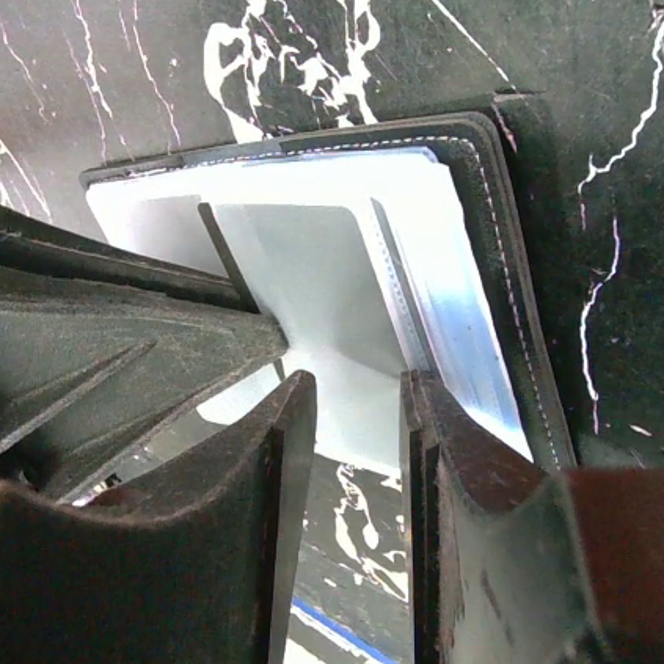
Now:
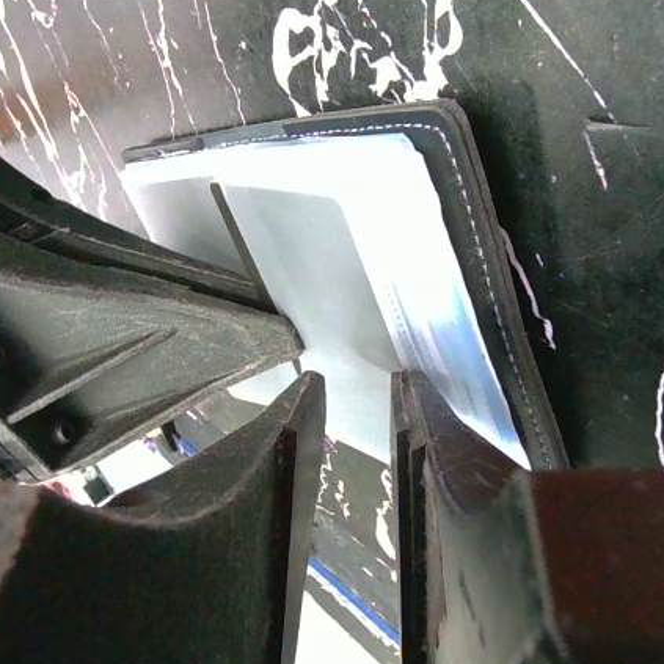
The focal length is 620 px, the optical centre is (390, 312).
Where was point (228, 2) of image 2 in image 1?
[157, 23]
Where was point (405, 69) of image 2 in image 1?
[331, 67]
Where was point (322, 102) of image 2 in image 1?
[255, 107]
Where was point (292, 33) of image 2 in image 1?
[222, 46]
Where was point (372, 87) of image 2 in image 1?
[302, 87]
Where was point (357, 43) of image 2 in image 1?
[284, 48]
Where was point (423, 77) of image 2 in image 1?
[347, 73]
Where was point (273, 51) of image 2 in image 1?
[205, 64]
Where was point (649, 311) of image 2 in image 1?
[564, 256]
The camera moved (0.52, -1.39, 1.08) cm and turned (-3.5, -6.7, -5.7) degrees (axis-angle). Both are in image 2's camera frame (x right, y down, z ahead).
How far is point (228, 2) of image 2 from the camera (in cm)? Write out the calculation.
In image 1: (157, 23)
Lens distortion: small
Corrected for the turn = (157, 23) rotated by (3.5, 6.7, 5.7) degrees = (262, -32)
Shift in x = 262 - 228 = 34 px
Pixels from centre = 262 - 390 = -128 px
Depth = (focal length · move right - pixels from centre · move ahead) / shift = (620 · 0.52 - (-128) · 1.08) / 34 = (322.4 - (-138.24)) / 34 = 460.64 / 34 = 13.5 cm
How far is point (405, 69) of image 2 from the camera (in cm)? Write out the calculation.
In image 1: (331, 67)
Lens distortion: small
Corrected for the turn = (331, 67) rotated by (3.5, 6.7, 5.7) degrees = (430, 21)
Shift in y = 21 - 69 = -48 px
Pixels from centre = 21 - 312 = -291 px
Depth = (focal length · move down - pixels from centre · move ahead) / shift = (620 · (-1.39) - (-291) · 1.08) / (-48) = (-861.8 - (-314.28)) / (-48) = -547.52 / (-48) = 11.4 cm
